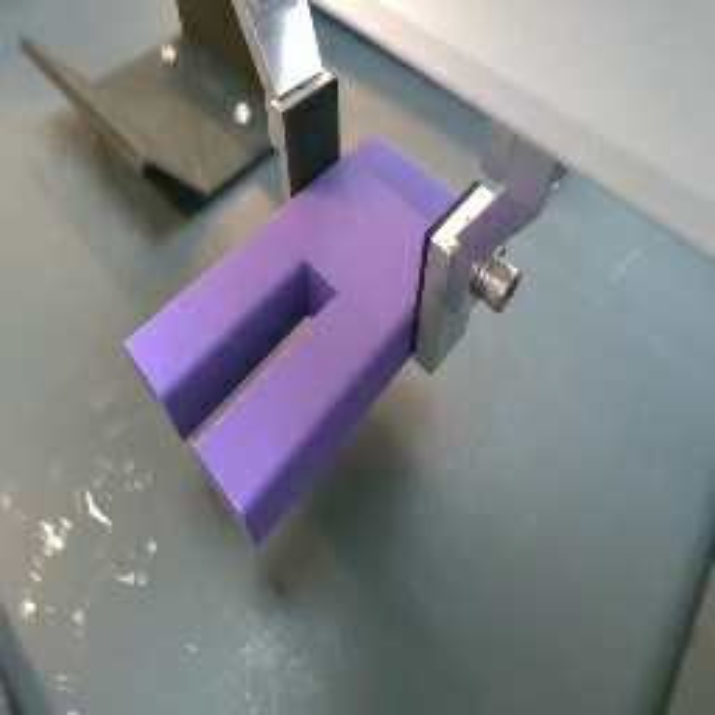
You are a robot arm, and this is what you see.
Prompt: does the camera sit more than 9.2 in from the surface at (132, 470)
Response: no

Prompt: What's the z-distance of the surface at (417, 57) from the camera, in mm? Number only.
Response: 82

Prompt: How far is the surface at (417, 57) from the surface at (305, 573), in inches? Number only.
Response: 5.0

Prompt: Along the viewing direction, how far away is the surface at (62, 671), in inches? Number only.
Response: 5.5

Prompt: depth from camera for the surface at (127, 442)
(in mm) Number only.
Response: 175

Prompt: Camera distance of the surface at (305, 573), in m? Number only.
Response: 0.154

